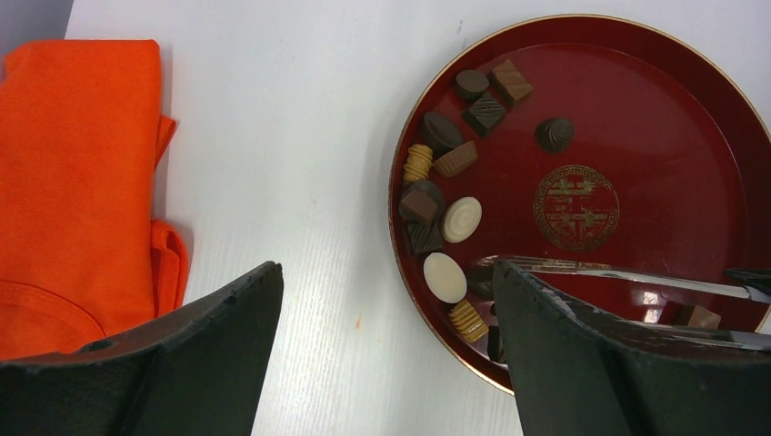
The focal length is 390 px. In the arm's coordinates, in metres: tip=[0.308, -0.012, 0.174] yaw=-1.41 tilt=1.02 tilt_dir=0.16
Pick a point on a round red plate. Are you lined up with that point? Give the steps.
Round red plate: at (667, 150)
Spot straight below the gripper: (390, 271)
Offset right in the image ≈ 0.230 m
Offset up in the image ≈ 0.095 m
Image right, in the arm's axes = (cos(yaw), sin(yaw)) = (cos(-1.41), sin(-1.41)) = (0.160, -0.987)
Image up, in the arm's axes = (-sin(yaw), cos(yaw)) = (0.987, 0.160)
Move = offset right * image right + offset up * image up = 0.230 * (0.160, -0.987) + 0.095 * (0.987, 0.160) = (0.131, -0.212) m
Target = tip + move = (0.308, -0.012) + (0.131, -0.212) = (0.439, -0.224) m
Distance to move = sqrt(0.131^2 + (-0.212)^2) = 0.249 m
Lined up (within 0.02 m)? 0.249 >= 0.02, so no
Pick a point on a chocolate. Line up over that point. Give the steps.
Chocolate: at (485, 113)
Spot straight below the gripper: (390, 271)
Offset right in the image ≈ 0.077 m
Offset up in the image ≈ 0.122 m
Image right, in the arm's axes = (cos(yaw), sin(yaw)) = (cos(-1.41), sin(-1.41)) = (0.160, -0.987)
Image up, in the arm's axes = (-sin(yaw), cos(yaw)) = (0.987, 0.160)
Move = offset right * image right + offset up * image up = 0.077 * (0.160, -0.987) + 0.122 * (0.987, 0.160) = (0.133, -0.056) m
Target = tip + move = (0.308, -0.012) + (0.133, -0.056) = (0.441, -0.068) m
Distance to move = sqrt(0.133^2 + (-0.056)^2) = 0.144 m
Already lined up (within 0.02 m)? 0.144 >= 0.02, so no
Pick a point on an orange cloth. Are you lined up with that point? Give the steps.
Orange cloth: at (95, 259)
Spot straight below the gripper: (390, 271)
Offset right in the image ≈ -0.219 m
Offset up in the image ≈ 0.010 m
Image right, in the arm's axes = (cos(yaw), sin(yaw)) = (cos(-1.41), sin(-1.41)) = (0.160, -0.987)
Image up, in the arm's axes = (-sin(yaw), cos(yaw)) = (0.987, 0.160)
Move = offset right * image right + offset up * image up = -0.219 * (0.160, -0.987) + 0.010 * (0.987, 0.160) = (-0.025, 0.218) m
Target = tip + move = (0.308, -0.012) + (-0.025, 0.218) = (0.283, 0.206) m
Distance to move = sqrt((-0.025)^2 + 0.218^2) = 0.219 m
Lined up (within 0.02 m)? 0.219 >= 0.02, so no
